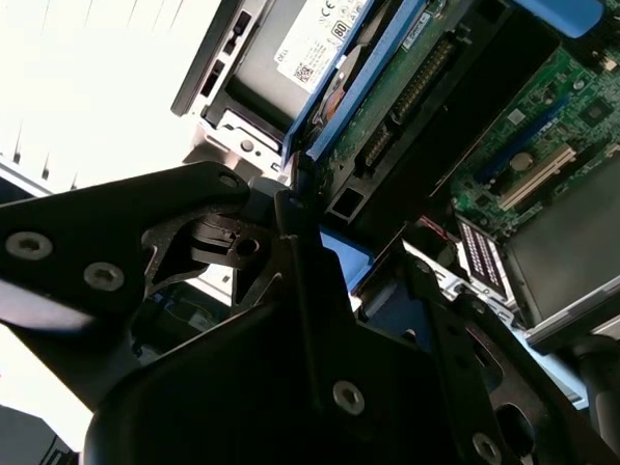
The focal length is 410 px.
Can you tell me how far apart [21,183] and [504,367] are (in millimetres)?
635

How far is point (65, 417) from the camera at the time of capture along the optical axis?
0.216 ft

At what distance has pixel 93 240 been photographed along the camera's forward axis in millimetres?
74

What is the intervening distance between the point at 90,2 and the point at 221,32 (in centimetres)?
26.3

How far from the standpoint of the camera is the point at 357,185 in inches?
4.79

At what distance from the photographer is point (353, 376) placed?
0.073 m

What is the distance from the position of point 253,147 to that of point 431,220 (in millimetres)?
140

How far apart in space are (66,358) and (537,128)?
435mm

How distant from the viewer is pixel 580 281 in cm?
35.6

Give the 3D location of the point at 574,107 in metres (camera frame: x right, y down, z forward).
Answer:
(0.247, -0.117, 0.380)

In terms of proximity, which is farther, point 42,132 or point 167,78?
point 42,132

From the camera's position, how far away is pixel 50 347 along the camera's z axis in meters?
0.065

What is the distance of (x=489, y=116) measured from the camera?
0.107 m

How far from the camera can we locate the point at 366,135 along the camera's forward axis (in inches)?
4.79

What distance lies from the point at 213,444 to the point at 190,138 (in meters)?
0.460

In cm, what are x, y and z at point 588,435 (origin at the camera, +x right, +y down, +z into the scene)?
(6.3, 4.6, 9.3)

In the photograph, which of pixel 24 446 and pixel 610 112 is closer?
pixel 610 112

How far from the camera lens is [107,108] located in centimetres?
47.2

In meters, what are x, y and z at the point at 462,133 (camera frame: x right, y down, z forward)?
(0.041, -0.027, 0.110)

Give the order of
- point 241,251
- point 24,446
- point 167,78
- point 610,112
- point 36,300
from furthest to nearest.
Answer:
point 24,446 → point 167,78 → point 610,112 → point 241,251 → point 36,300

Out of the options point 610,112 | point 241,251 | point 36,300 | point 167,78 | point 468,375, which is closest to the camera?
point 36,300

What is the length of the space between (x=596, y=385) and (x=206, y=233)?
2.060 ft
